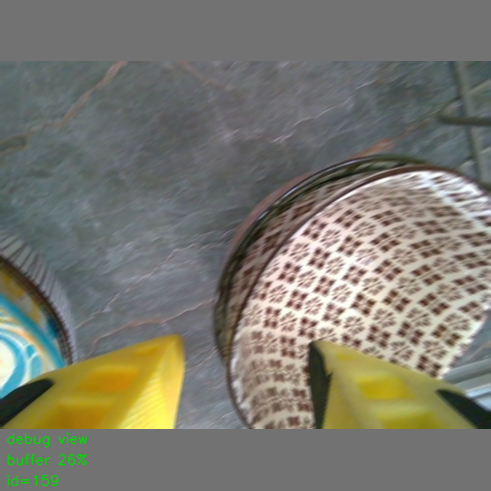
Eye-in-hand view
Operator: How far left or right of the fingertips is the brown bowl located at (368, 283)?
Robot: 64 mm right.
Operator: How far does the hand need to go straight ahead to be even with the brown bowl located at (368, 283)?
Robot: Around 64 mm forward.
